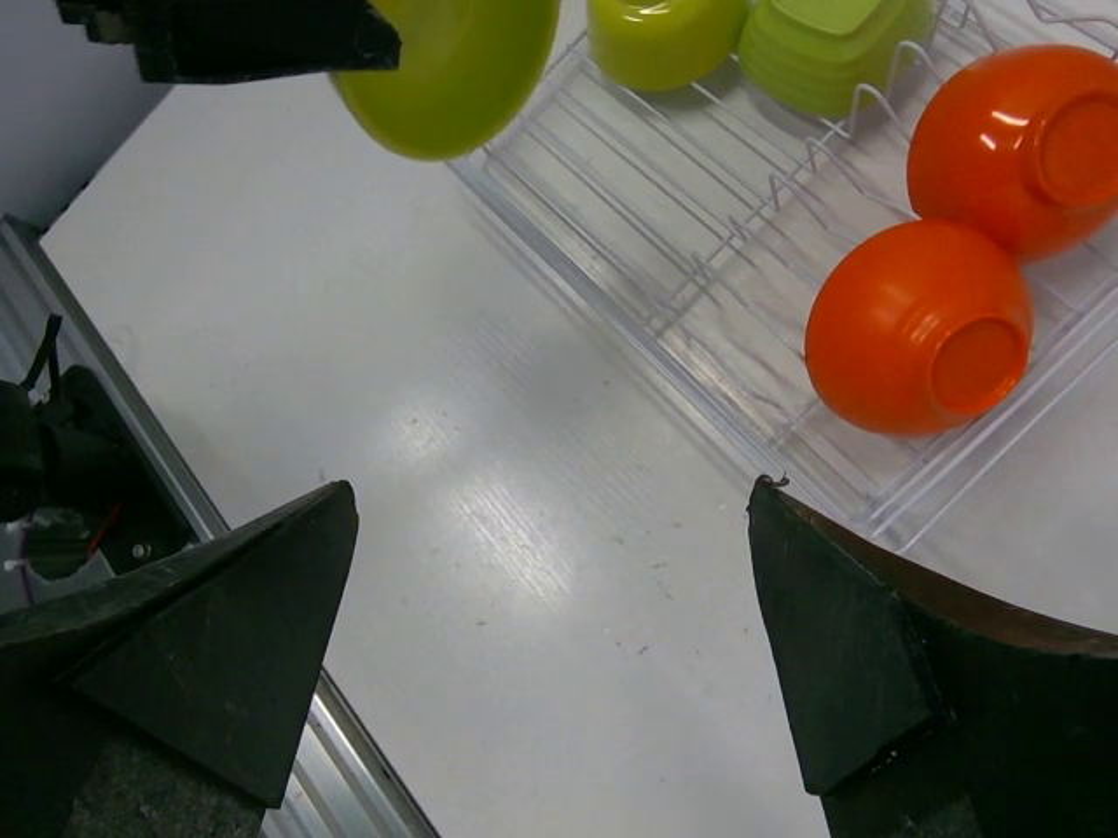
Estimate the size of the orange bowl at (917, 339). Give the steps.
True size ≈ 10.2 cm
Opposite edges: (918, 220), (918, 433)
Apparent size = 433 − 220 = 213 px
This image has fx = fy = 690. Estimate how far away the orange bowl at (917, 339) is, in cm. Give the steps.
Distance = focal length × true size ÷ apparent size = 690 × 10.2 ÷ 213 = 33.0 cm
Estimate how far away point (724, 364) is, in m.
0.440
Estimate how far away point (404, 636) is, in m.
0.469
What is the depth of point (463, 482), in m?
0.476
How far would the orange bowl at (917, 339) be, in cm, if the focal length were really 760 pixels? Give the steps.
Distance = focal length × true size ÷ apparent size = 760 × 10.2 ÷ 213 = 36.4 cm
